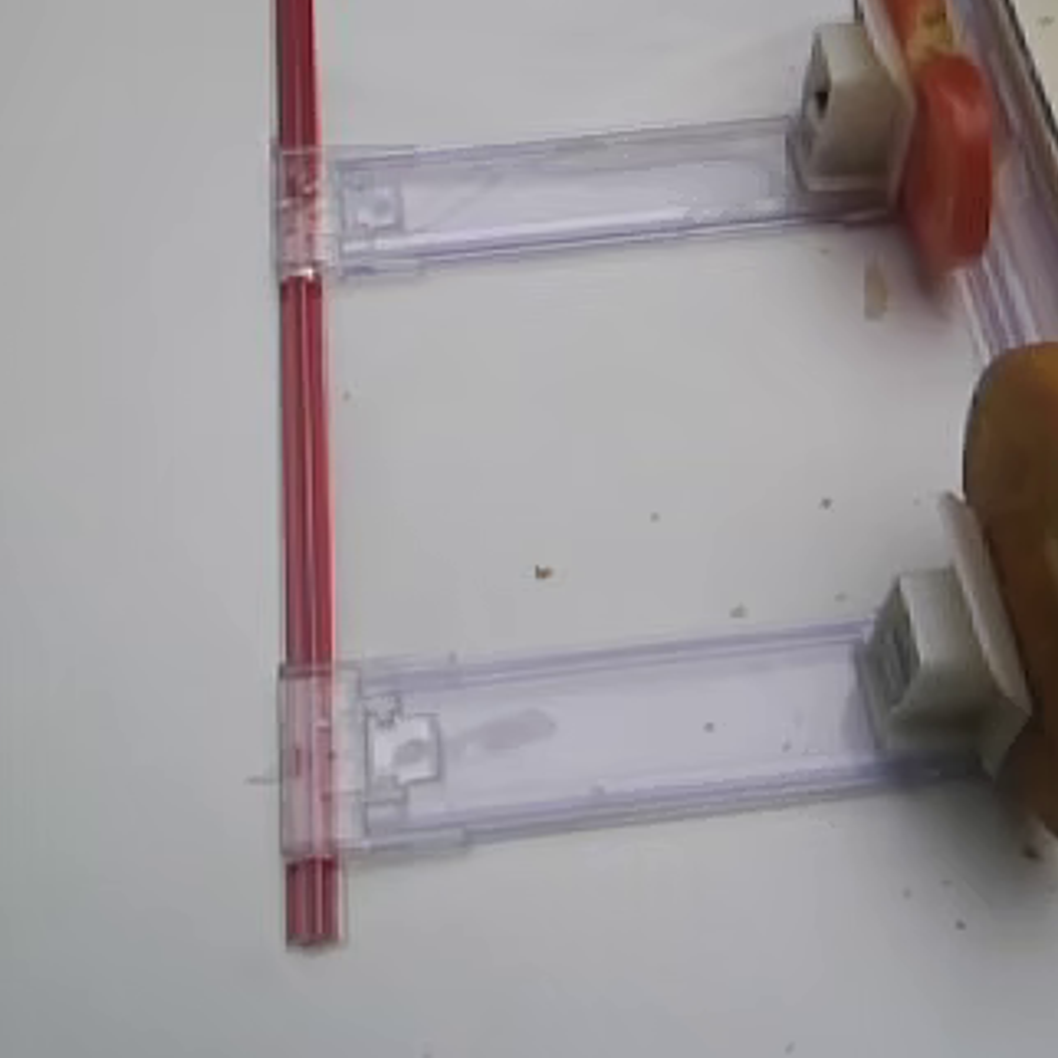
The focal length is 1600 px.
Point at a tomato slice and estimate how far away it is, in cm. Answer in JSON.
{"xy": [947, 185], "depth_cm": 35.2}
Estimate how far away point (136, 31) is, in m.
0.445
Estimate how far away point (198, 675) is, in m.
0.342
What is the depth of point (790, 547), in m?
0.353
